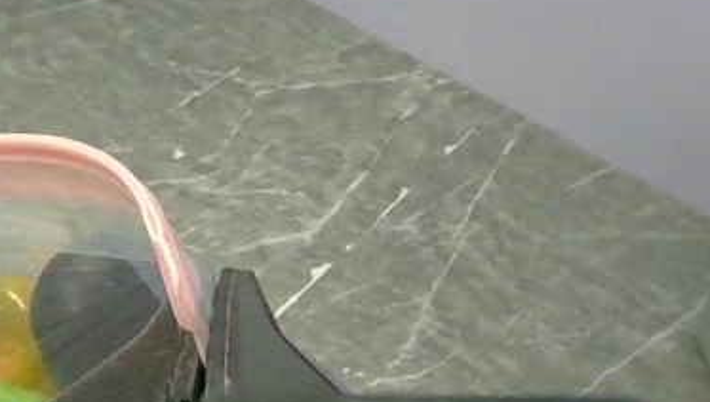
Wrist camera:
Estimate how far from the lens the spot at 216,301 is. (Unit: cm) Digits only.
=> 12
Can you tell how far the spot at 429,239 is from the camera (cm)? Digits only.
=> 72
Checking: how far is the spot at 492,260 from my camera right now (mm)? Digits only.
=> 710
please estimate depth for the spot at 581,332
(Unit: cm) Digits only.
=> 67
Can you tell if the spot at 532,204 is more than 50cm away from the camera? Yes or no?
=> yes
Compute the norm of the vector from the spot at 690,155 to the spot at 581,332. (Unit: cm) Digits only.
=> 20
